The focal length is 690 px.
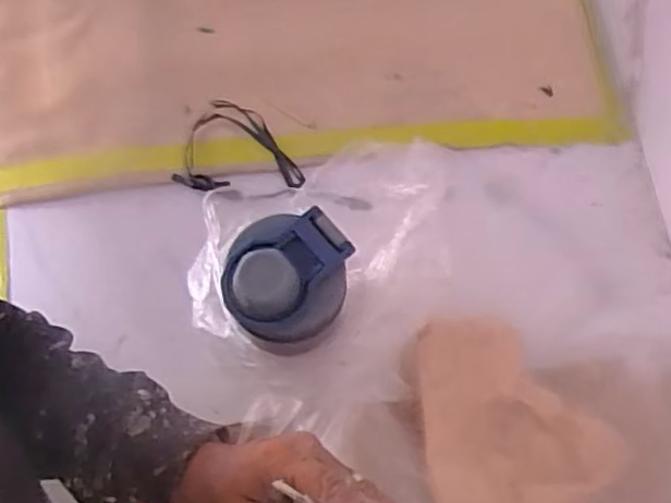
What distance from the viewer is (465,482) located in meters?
0.554

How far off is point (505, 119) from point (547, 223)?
0.112 meters

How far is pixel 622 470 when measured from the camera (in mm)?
578

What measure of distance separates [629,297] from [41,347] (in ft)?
1.618

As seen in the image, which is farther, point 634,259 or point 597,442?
point 634,259

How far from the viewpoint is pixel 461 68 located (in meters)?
0.703

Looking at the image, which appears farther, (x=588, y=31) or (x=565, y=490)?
(x=588, y=31)

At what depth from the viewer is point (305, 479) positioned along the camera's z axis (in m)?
0.353

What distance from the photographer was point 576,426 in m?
0.583

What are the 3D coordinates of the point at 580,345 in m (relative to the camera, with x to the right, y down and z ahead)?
(0.215, 0.083, 0.608)

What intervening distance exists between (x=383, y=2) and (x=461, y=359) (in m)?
0.382

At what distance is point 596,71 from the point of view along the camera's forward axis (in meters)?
0.684

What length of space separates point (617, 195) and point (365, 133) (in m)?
0.251

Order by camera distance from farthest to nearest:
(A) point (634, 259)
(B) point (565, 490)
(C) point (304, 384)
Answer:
(A) point (634, 259)
(B) point (565, 490)
(C) point (304, 384)

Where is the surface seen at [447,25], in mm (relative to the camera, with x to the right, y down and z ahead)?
(115, -234, 716)

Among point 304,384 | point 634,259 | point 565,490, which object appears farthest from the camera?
point 634,259

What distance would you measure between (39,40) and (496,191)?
1.530 ft

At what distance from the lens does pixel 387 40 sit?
71.2cm

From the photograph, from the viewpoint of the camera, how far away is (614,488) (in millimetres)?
574

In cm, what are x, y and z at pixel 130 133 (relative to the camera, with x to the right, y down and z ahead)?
(-19.5, -11.2, 65.7)

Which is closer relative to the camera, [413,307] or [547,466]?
[413,307]

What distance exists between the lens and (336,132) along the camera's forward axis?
2.177 ft

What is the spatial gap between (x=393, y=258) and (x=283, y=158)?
23.0cm
